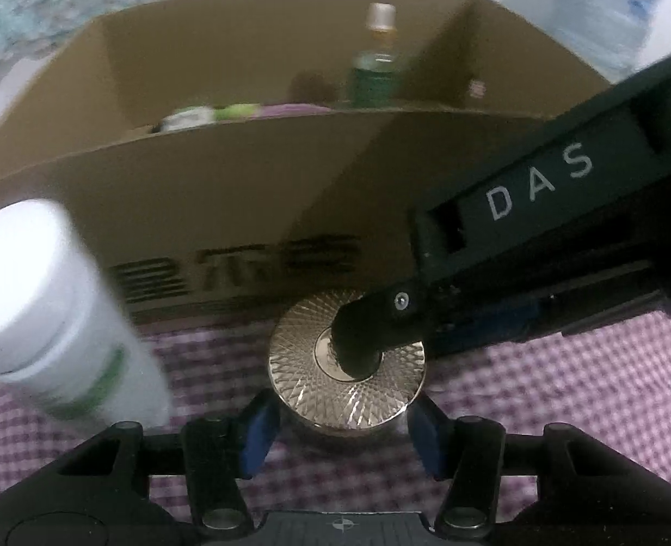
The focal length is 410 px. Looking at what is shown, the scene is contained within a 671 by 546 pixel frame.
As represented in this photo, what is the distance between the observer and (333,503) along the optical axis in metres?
0.159

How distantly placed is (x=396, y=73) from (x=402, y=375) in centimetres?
27.1

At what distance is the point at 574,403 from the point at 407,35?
287mm

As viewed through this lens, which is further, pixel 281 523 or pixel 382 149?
pixel 382 149

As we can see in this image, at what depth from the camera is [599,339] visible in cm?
21.8

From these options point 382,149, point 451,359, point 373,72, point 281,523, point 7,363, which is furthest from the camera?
point 373,72

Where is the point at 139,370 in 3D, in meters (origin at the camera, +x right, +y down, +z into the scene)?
(-0.075, 0.036, 0.139)

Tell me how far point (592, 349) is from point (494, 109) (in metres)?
0.189

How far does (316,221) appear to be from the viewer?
140mm

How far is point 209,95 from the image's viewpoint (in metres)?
0.293

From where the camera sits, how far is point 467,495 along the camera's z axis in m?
0.065

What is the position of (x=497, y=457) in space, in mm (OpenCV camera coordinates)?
(35, 40, 77)

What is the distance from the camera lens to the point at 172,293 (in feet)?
0.512

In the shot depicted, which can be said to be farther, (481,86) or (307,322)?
(481,86)

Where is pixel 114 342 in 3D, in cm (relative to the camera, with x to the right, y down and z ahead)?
(-7.3, 2.1, 11.9)

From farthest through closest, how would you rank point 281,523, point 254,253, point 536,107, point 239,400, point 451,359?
1. point 536,107
2. point 451,359
3. point 239,400
4. point 254,253
5. point 281,523

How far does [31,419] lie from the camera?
168 millimetres

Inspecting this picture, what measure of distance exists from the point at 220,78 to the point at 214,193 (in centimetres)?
21.5

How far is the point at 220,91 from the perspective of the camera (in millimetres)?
293

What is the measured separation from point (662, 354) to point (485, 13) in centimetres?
28.9

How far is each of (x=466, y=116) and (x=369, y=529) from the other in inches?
4.43

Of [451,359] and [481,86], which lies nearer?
[451,359]

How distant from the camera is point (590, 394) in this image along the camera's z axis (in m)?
0.195
